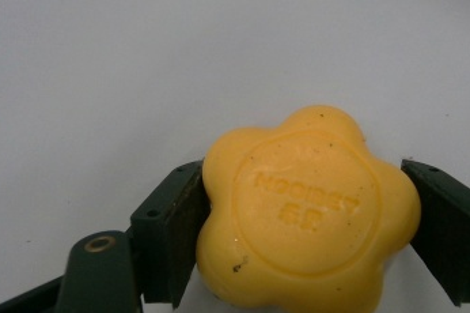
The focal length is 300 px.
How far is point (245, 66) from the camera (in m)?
0.136
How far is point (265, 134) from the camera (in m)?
0.079
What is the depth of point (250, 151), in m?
0.075
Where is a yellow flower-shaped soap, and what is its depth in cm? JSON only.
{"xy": [315, 210], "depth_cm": 6.8}
